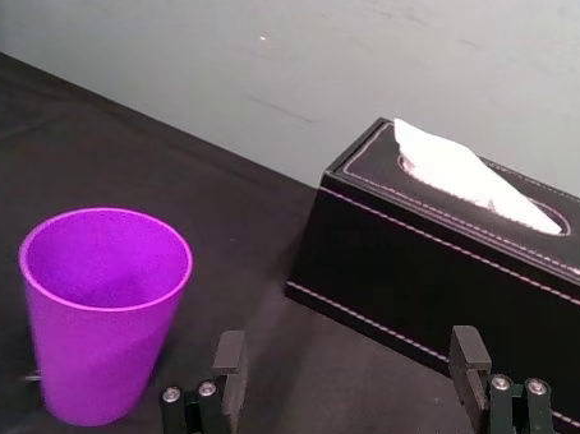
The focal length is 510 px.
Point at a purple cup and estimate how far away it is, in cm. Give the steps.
Position in the image: (105, 271)
Opposite edges: (97, 208), (131, 409)
Size in the image = sqrt((131 - 97)**2 + (409 - 208)**2) = 204 px
Physical size ~ 9.3 cm
Distance from the camera = focal length * physical size / size in the image = 510 * 9.3 / 204 = 23.2 cm
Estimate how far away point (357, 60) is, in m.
0.664
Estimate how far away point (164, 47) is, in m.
0.763
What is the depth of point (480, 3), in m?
0.586
